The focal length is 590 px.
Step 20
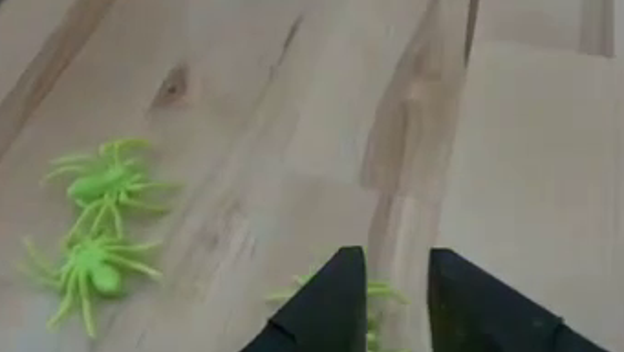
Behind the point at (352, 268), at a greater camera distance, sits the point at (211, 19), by 0.090 meters.
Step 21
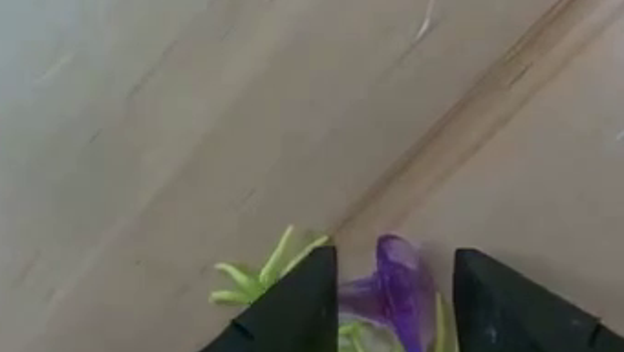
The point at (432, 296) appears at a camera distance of 0.113 meters.
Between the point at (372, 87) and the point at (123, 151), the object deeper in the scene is the point at (123, 151).
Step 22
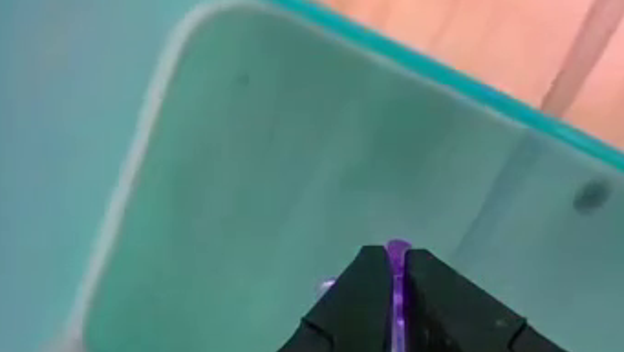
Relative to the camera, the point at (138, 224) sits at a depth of 0.148 meters.
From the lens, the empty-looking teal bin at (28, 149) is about 0.146 meters away.
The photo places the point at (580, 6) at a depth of 0.119 meters.
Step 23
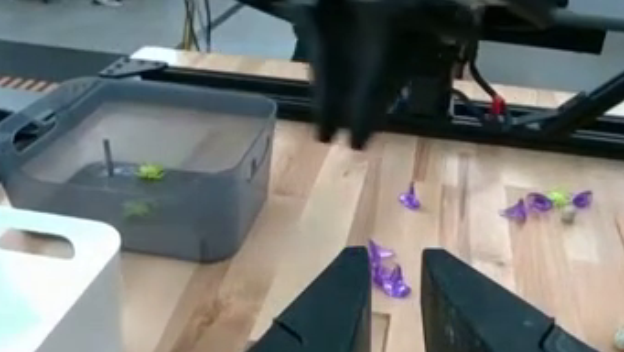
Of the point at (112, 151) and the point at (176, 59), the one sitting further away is the point at (176, 59).
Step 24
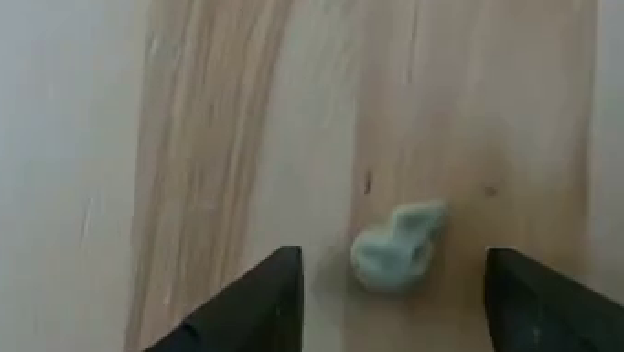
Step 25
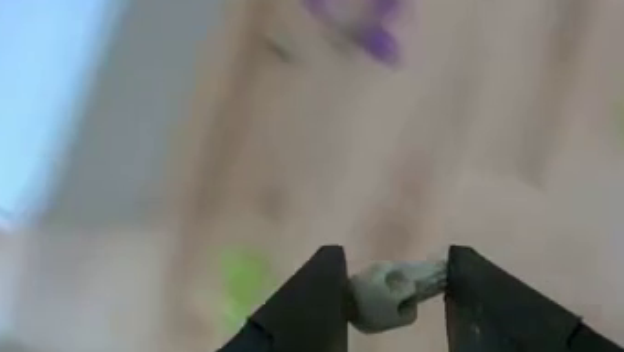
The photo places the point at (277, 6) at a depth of 0.333 meters.
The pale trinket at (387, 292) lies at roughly 0.110 meters from the camera.
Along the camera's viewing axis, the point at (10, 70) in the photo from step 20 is 0.178 meters out.
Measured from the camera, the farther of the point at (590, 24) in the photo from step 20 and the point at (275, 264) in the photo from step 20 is the point at (590, 24) in the photo from step 20.
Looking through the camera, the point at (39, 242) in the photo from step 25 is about 0.363 meters away.
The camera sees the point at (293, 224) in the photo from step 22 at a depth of 0.142 meters.
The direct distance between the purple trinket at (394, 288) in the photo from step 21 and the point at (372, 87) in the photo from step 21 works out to 0.038 meters.
